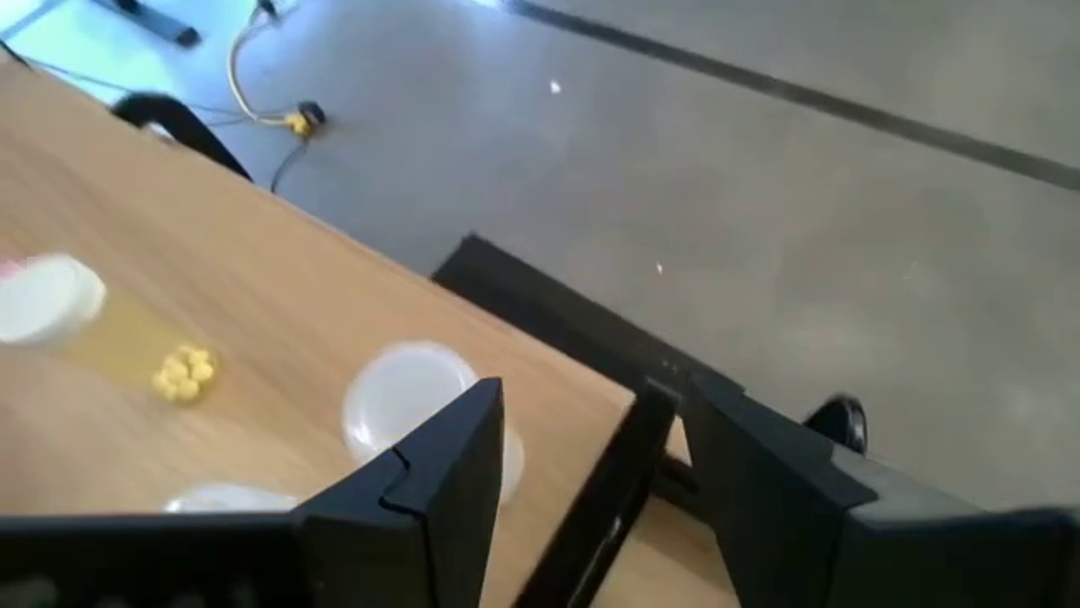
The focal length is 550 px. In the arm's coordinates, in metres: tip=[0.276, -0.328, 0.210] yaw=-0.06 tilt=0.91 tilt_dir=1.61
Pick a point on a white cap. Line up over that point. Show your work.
White cap: at (54, 289)
Spot straight below the gripper: (609, 448)
Gap right in the image ≈ -0.144 m
Gap up in the image ≈ 0.036 m
Image right, in the arm's axes = (cos(yaw), sin(yaw)) = (cos(-0.06), sin(-0.06)) = (0.998, -0.060)
Image up, in the arm's axes = (-sin(yaw), cos(yaw)) = (0.060, 0.998)
Move = gap right * image right + gap up * image up = -0.144 * (0.998, -0.060) + 0.036 * (0.060, 0.998) = (-0.142, 0.045) m
New position = tip + move = (0.276, -0.328) + (-0.142, 0.045) = (0.134, -0.283) m
Length of the move = sqrt((-0.142)^2 + 0.045^2) = 0.149 m
Lined up before the move (within 0.02 m)? 0.149 >= 0.02, so no
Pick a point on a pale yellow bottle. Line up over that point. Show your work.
Pale yellow bottle: at (73, 318)
Spot straight below the gripper: (609, 448)
Gap right in the image ≈ -0.138 m
Gap up in the image ≈ 0.029 m
Image right, in the arm's axes = (cos(yaw), sin(yaw)) = (cos(-0.06), sin(-0.06)) = (0.998, -0.060)
Image up, in the arm's axes = (-sin(yaw), cos(yaw)) = (0.060, 0.998)
Move = gap right * image right + gap up * image up = -0.138 * (0.998, -0.060) + 0.029 * (0.060, 0.998) = (-0.136, 0.037) m
New position = tip + move = (0.276, -0.328) + (-0.136, 0.037) = (0.140, -0.291) m
Length of the move = sqrt((-0.136)^2 + 0.037^2) = 0.141 m
Lined up before the move (within 0.02 m)? 0.141 >= 0.02, so no
